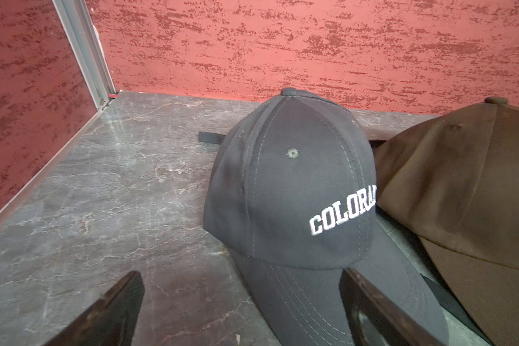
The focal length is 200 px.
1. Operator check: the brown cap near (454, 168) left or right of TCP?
right
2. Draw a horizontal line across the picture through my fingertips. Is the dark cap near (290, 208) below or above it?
above
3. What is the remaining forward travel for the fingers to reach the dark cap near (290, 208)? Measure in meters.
0.057 meters
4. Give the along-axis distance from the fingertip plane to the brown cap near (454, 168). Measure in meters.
0.097 meters
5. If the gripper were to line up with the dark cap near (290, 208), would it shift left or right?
right
